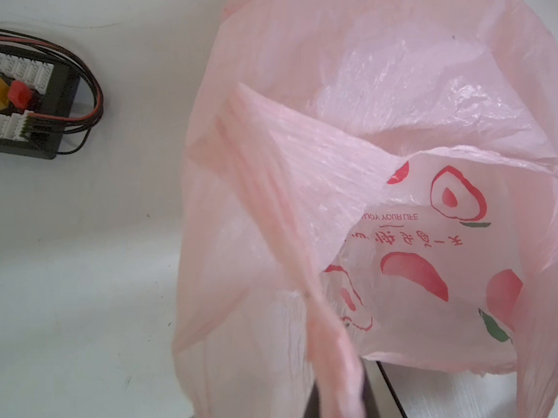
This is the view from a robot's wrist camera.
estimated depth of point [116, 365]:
9.9 inches.
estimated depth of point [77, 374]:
9.7 inches.
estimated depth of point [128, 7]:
12.0 inches.
